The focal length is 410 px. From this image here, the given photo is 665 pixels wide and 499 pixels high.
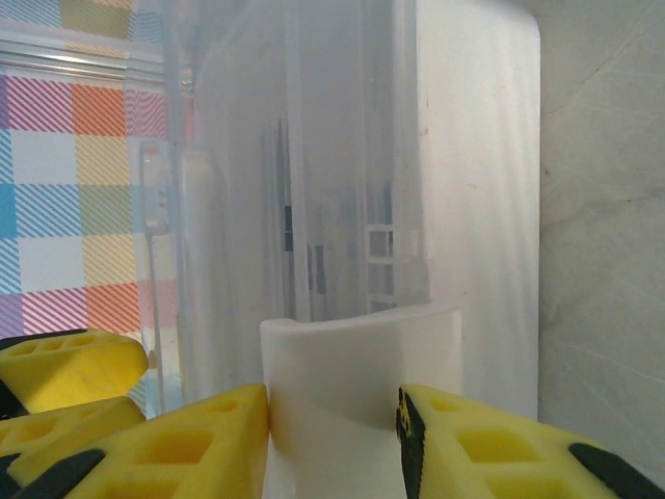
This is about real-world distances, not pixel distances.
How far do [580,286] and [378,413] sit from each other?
0.303ft

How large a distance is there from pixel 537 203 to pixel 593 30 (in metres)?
0.057

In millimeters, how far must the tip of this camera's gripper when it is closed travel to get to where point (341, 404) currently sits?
2

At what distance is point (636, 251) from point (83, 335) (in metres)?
0.230

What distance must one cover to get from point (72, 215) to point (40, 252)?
2.98 inches

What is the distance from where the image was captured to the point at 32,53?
2.120 ft

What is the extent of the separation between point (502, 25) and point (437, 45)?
3.1 cm

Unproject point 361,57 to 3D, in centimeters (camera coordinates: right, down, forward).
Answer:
(1.0, -5.6, 11.7)

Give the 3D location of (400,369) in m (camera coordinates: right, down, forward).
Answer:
(0.018, 0.029, 0.100)

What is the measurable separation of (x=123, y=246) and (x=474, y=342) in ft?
2.341

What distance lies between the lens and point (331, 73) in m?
0.121

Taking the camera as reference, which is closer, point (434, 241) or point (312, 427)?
point (312, 427)

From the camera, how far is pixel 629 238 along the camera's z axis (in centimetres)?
12.7

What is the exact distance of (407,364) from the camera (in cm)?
10.1

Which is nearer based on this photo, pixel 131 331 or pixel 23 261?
pixel 23 261

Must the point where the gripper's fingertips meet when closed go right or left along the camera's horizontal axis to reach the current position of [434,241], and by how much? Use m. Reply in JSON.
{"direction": "right", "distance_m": 0.031}

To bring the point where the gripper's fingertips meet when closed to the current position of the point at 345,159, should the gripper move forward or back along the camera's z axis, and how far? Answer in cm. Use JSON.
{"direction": "forward", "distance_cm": 2.7}

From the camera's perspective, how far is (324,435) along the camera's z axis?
9.3cm

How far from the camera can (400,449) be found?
0.315 feet

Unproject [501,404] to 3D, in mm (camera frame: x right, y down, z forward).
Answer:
(62, 55, 144)

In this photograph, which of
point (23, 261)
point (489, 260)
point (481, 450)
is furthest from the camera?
point (23, 261)

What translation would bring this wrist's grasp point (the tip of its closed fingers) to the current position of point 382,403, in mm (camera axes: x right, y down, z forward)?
(12, 1, 3)

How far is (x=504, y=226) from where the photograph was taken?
13.9cm

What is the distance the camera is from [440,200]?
4.87 inches

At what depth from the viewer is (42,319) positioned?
2.142 feet

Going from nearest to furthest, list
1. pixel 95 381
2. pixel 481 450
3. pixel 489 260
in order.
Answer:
pixel 481 450, pixel 489 260, pixel 95 381

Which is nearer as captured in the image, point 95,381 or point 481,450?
point 481,450
